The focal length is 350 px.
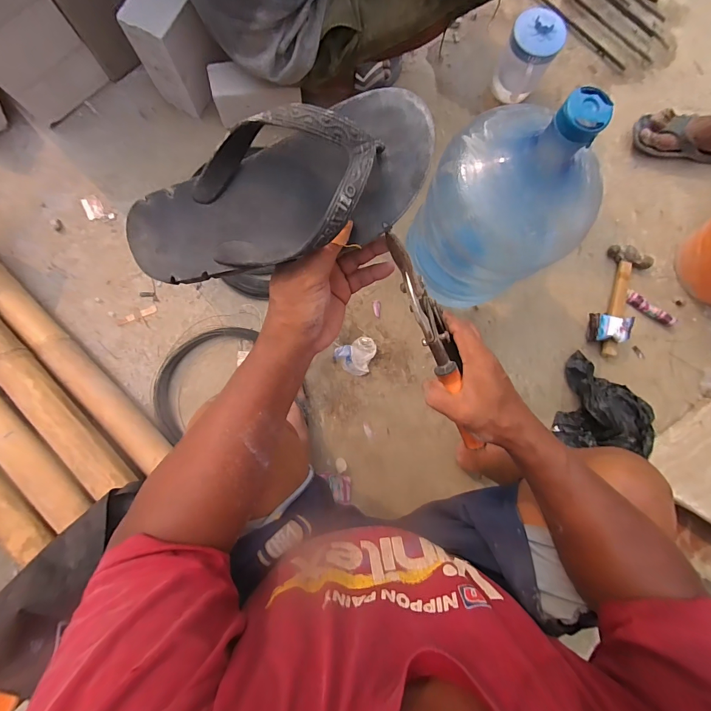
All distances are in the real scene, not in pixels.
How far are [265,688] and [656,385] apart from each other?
1.077m

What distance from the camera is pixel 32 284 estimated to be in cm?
85.2

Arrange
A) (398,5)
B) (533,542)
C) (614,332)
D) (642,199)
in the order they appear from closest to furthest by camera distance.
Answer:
(533,542) < (398,5) < (614,332) < (642,199)

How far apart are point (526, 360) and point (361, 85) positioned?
2.764 feet

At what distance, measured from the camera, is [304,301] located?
269 millimetres

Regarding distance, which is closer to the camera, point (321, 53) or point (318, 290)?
point (318, 290)

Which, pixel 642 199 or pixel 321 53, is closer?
pixel 321 53

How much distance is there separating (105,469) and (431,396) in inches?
27.61

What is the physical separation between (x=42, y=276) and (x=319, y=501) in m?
0.928

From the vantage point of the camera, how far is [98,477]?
681 millimetres

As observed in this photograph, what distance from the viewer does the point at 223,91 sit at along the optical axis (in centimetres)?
81.9

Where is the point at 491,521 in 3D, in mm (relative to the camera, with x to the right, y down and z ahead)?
(168, 206, 430)

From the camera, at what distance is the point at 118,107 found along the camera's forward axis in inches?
35.60

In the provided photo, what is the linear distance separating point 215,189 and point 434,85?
0.980 meters

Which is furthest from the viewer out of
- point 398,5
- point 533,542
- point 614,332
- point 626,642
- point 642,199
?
point 642,199

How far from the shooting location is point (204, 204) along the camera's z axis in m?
0.275

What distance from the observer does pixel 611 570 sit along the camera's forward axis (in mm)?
301

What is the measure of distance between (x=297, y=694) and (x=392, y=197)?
32.2cm

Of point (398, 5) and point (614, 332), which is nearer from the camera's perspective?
point (398, 5)

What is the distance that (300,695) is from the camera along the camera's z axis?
19.1cm

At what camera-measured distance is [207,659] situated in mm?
197

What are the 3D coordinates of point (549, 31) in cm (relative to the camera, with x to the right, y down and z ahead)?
(45.1, -75.1, 80.5)

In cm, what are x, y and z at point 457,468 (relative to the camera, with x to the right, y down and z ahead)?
(25.2, 28.1, 86.0)
